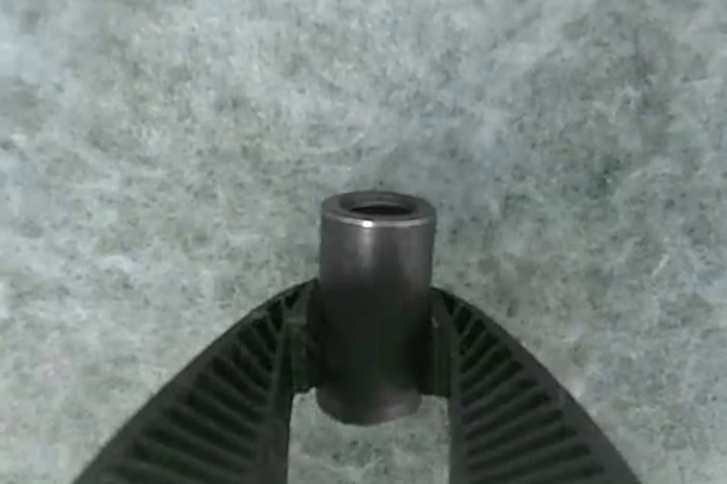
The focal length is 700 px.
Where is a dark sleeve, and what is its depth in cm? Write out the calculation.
Pixel: (375, 288)
Edges: (368, 425), (379, 190)
Apparent span = √((379 - 368)² + (425 - 190)²) = 235 px
Real span ≈ 4.1 cm
Depth = focal length × real span / apparent span = 700 × 4.1 / 235 = 12.2 cm
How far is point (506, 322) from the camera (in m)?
0.14
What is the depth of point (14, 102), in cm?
12.3
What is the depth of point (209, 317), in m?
0.13
